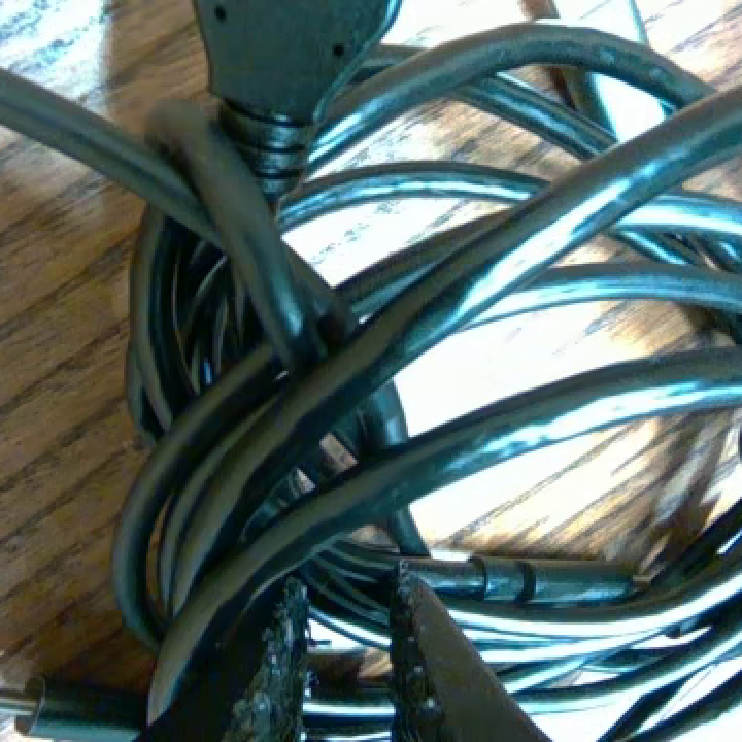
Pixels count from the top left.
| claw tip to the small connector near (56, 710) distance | 41 millimetres. |
